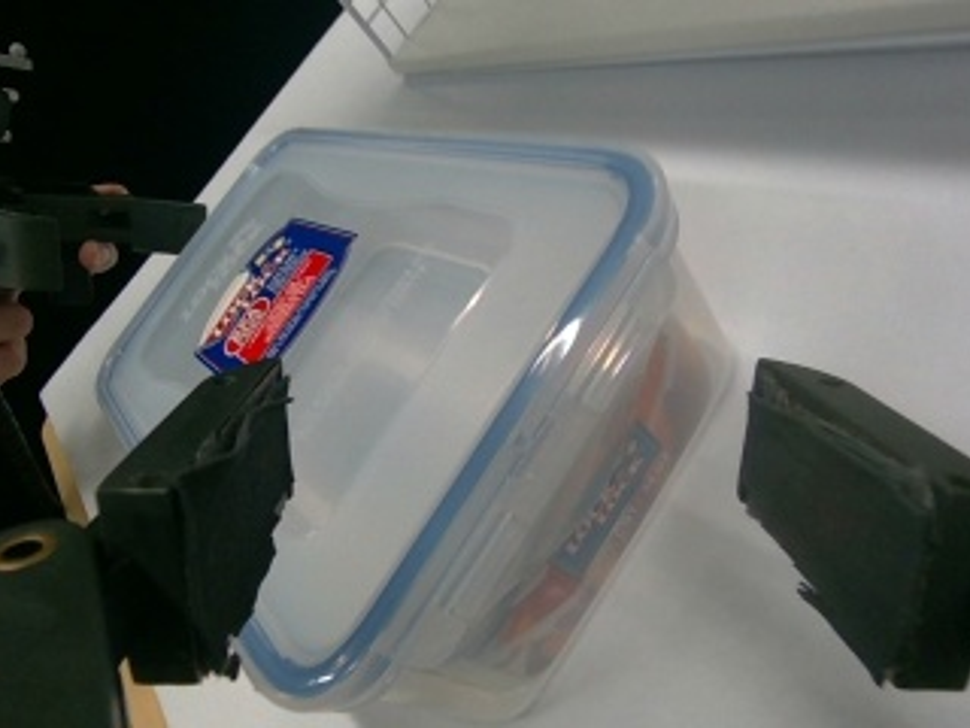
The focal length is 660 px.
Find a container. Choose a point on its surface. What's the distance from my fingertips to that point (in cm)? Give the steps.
Where the fingertips would meet: pixel (511, 402), depth ≈ 11.2 cm
Container: pixel (444, 268), depth ≈ 14.8 cm
Forward = object depth − fingertip depth = 14.8 − 11.2 = 3.6 cm
Right of the fingertips ≈ -1.2 cm
Down from the fingertips ≈ -2.8 cm
Total distance = √(forward² + right² + down²) = √(3.6² + (-1.2)² + (-2.8)²) = 4.7 cm
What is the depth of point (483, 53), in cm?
32.1
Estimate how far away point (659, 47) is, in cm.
24.9
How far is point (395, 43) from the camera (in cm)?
40.4
